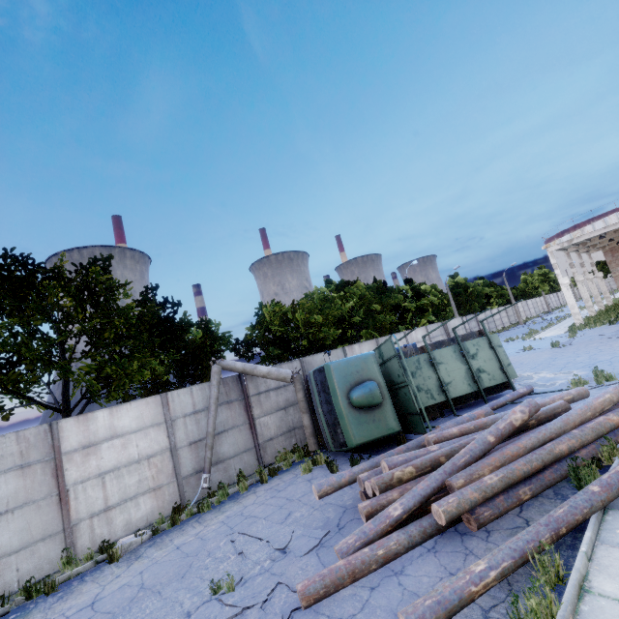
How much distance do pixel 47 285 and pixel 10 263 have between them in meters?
1.56

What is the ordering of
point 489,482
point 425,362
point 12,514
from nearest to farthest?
point 489,482 < point 12,514 < point 425,362

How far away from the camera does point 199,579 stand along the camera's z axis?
6113 millimetres

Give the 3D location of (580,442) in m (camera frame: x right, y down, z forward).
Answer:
(5.67, 2.78, 6.47)

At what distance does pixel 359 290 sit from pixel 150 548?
642 inches

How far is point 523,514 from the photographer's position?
5.55 metres

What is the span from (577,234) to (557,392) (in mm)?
23773

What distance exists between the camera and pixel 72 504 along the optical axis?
27.9 ft

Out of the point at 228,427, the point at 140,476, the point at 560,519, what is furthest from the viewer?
the point at 228,427

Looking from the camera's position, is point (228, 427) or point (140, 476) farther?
point (228, 427)

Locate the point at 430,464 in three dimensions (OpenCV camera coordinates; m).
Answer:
(2.60, 3.33, 6.64)

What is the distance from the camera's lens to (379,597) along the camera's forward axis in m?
4.58

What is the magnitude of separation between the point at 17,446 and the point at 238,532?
6.36 m

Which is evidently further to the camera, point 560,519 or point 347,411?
point 347,411

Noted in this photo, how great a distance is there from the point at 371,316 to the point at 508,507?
15150 millimetres

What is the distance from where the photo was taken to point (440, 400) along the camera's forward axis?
40.7 feet

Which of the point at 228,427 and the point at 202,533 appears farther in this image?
the point at 228,427

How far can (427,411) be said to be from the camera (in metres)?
12.4

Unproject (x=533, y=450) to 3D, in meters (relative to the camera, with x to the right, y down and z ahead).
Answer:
(4.63, 2.91, 6.41)

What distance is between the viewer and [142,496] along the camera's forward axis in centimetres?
946

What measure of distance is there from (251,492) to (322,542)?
14.1 feet

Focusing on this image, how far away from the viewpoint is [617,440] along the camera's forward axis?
6789mm

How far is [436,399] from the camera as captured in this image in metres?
12.4
